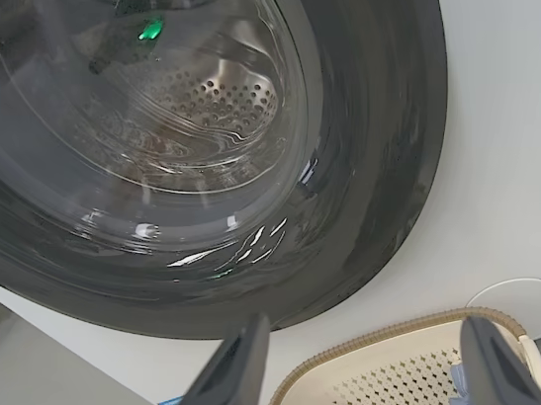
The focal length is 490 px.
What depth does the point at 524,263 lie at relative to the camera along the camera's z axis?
1.391 feet

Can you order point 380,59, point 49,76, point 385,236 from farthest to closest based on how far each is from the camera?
point 49,76 → point 385,236 → point 380,59

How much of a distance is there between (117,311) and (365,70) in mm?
326

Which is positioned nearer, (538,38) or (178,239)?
(538,38)

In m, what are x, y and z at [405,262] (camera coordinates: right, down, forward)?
(0.126, 0.056, 0.444)

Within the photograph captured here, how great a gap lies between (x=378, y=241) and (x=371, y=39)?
0.507 ft

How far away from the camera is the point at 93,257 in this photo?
47.5cm

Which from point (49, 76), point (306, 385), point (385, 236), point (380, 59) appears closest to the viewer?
point (380, 59)

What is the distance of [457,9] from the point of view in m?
0.309

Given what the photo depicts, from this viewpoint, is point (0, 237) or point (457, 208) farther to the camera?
point (0, 237)

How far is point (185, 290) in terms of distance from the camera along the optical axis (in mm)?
462

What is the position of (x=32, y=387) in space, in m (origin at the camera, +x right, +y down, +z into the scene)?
(-0.552, 0.435, 1.192)

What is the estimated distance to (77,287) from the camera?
1.579 feet

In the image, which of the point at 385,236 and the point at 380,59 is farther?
the point at 385,236

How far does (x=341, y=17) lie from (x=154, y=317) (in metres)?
0.321

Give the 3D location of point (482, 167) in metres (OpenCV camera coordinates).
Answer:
(0.167, -0.029, 0.372)

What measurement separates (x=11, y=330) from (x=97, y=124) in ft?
4.392

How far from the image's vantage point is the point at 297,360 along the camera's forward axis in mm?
556

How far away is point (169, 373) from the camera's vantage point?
0.600m

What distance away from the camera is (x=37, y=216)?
18.39 inches

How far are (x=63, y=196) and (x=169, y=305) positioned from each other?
13.5cm

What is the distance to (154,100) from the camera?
17.32 inches

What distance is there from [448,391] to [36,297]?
42.5cm
